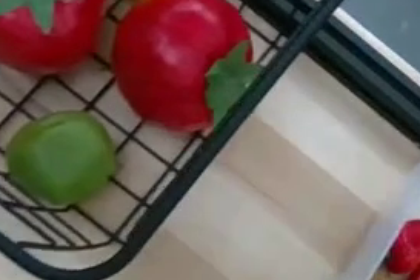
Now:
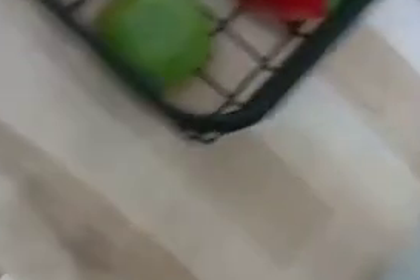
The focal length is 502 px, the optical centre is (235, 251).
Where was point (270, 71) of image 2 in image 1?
[175, 172]
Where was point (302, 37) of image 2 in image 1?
[201, 139]
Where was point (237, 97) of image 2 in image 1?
[148, 199]
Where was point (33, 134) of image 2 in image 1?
out of view
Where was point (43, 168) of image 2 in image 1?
out of view
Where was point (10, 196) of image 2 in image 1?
out of view
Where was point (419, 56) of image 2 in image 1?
[312, 146]
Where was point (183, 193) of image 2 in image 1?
out of view
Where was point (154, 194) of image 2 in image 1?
out of view
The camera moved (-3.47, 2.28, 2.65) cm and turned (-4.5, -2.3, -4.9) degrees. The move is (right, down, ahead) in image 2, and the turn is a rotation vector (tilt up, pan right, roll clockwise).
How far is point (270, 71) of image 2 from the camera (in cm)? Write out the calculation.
Match in image 1: (175, 172)
Lens distortion: small
Without the rotation = (175, 172) rotated by (4.5, 2.3, 4.9) degrees = (203, 127)
Shift in x = 203 - 270 = -67 px
Pixels from centre = 203 - 235 = -32 px
Depth = (focal length · move right - pixels from centre · move ahead) / shift = (502 · (-3.47) - (-32) · 2.65) / (-67) = (-1741.94 - (-84.8)) / (-67) = -1657.14 / (-67) = 24.7 cm
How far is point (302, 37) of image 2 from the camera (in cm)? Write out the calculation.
Match in image 1: (201, 139)
Lens distortion: small
Without the rotation = (201, 139) rotated by (4.5, 2.3, 4.9) degrees = (232, 95)
Shift in x = 232 - 302 = -70 px
Pixels from centre = 232 - 235 = -3 px
Depth = (focal length · move right - pixels from centre · move ahead) / shift = (502 · (-3.47) - (-3) · 2.65) / (-70) = (-1741.94 - (-7.95)) / (-70) = -1733.99 / (-70) = 24.8 cm
